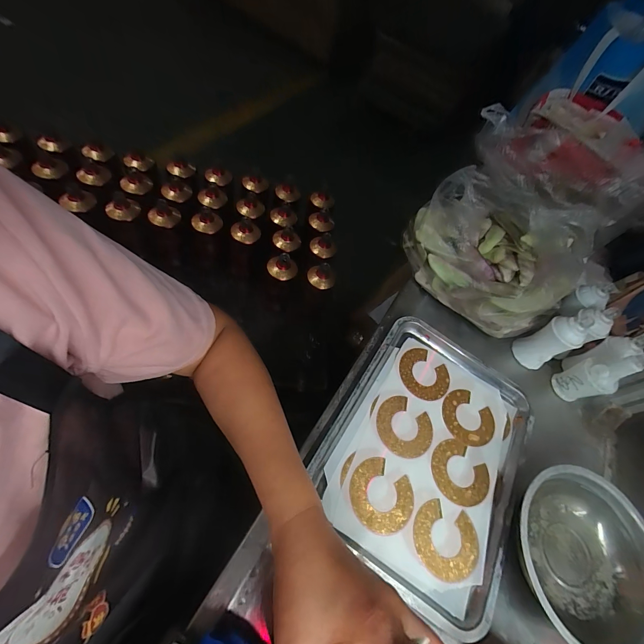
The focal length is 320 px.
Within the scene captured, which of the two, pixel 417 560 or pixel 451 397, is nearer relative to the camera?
pixel 417 560

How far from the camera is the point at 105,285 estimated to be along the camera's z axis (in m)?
0.20

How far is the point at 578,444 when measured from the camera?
1.681 feet

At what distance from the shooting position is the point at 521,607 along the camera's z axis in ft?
1.20

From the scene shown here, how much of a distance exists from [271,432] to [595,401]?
571 mm

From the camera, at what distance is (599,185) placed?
577mm

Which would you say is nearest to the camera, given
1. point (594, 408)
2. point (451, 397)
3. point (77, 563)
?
point (77, 563)

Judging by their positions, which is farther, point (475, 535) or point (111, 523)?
point (475, 535)

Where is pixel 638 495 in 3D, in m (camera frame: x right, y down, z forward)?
(0.509, 0.280, 0.508)

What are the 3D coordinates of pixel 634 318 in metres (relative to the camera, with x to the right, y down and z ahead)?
(0.523, -0.004, 0.544)

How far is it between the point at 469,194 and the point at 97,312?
582mm

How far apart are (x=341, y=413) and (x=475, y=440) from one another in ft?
0.68

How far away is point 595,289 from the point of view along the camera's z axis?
57.2 centimetres

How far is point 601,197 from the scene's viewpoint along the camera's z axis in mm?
590

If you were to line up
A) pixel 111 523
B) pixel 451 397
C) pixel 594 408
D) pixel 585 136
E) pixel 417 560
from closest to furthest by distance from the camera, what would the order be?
pixel 111 523, pixel 417 560, pixel 451 397, pixel 594 408, pixel 585 136

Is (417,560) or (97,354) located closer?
(97,354)

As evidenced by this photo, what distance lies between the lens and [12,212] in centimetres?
15.8

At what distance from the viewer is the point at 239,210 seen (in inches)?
34.95

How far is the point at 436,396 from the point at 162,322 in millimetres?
396

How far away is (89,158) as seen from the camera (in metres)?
0.89

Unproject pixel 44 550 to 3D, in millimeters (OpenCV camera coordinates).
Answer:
(-168, 139, 187)

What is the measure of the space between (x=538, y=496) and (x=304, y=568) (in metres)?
0.38

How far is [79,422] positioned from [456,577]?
422mm
